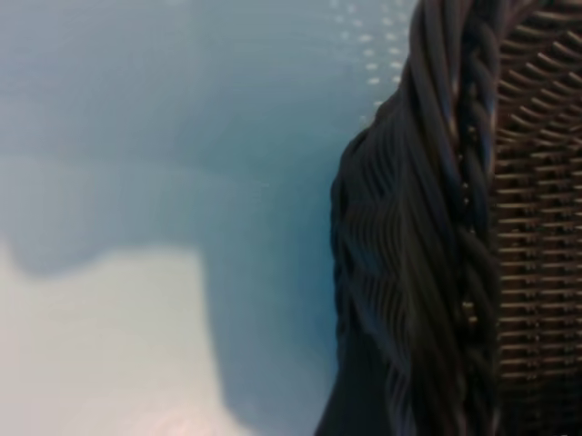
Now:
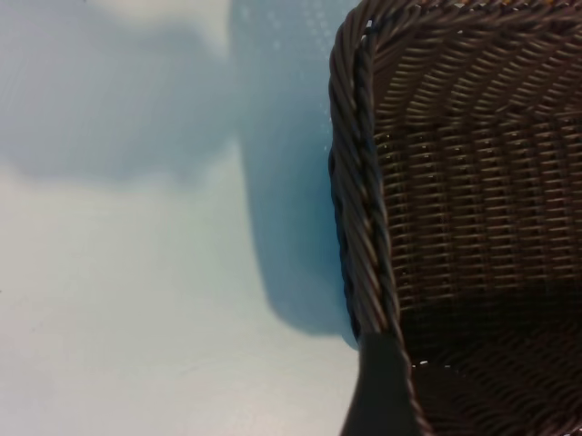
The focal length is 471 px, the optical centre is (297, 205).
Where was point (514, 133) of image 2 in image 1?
out of view
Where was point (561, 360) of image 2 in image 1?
out of view
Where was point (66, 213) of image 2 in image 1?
out of view
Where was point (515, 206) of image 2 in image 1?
out of view
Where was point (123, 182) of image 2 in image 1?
out of view
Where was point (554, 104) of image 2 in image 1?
out of view
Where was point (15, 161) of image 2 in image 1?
out of view
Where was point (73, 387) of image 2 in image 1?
out of view
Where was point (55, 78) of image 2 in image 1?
out of view
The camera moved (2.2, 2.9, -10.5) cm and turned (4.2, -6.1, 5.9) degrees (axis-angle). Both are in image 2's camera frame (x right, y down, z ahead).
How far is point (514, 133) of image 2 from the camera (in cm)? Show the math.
In image 1: out of view, so can't triangulate
Depth by eye ≈ 23.5 cm
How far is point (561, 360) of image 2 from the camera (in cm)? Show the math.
In image 1: out of view, so can't triangulate
Depth by eye ≈ 21.3 cm
